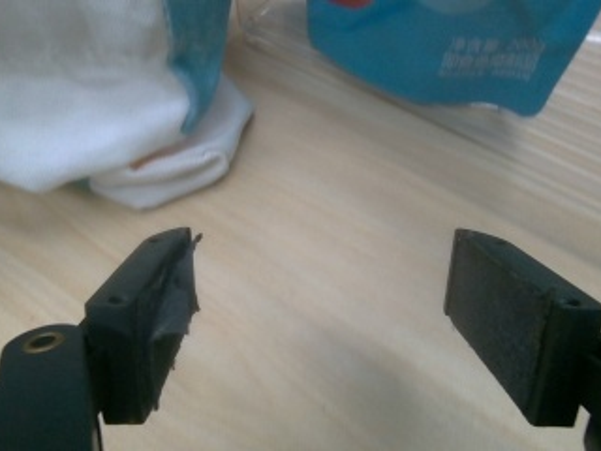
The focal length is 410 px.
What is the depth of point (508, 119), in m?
0.188
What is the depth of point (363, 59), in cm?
19.1
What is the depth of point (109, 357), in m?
0.066
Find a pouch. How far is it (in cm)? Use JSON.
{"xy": [449, 47], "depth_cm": 16.1}
